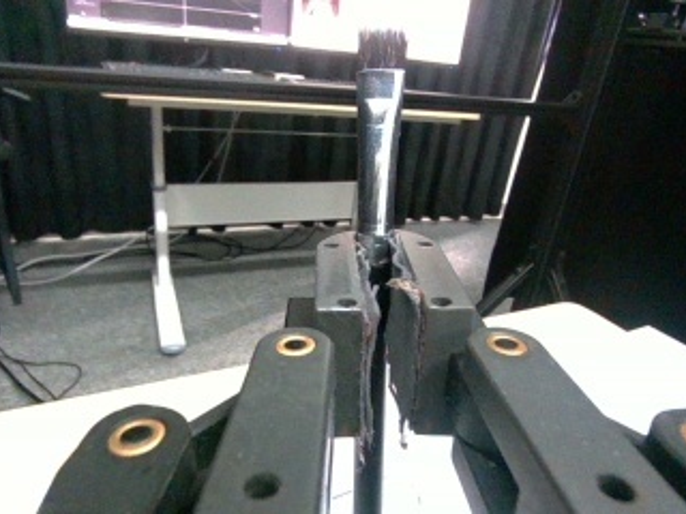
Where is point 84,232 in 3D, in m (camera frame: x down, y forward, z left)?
(-0.105, 1.942, 1.099)

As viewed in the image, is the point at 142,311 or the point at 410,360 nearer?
the point at 410,360

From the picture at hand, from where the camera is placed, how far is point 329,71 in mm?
1845

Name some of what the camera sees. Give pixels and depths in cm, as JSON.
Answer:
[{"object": "upright brush", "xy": [380, 140], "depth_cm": 9.3}]

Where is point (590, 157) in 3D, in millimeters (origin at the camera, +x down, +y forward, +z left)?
(-289, 1362, -717)

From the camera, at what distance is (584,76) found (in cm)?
128.0

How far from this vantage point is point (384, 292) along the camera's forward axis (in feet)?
0.32

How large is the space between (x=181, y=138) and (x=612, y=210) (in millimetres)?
1491

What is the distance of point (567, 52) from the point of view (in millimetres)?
1274

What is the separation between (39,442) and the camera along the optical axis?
330 mm

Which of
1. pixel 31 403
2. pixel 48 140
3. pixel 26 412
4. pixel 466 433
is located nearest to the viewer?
pixel 466 433

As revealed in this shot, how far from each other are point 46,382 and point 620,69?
1.77 m

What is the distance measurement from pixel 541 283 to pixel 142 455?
5.229ft

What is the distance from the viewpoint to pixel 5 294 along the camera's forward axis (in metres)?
1.54

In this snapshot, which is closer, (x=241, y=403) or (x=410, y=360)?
(x=241, y=403)

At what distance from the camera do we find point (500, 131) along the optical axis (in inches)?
97.98

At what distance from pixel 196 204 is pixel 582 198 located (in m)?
1.25

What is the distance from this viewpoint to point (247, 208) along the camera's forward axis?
1.69 meters
